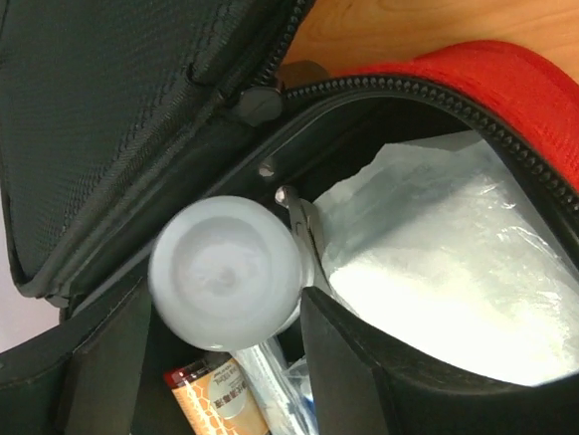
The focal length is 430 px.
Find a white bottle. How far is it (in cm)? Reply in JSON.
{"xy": [229, 278], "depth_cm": 13.3}
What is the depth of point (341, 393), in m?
0.09
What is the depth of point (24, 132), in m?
0.23
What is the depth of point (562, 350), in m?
0.12
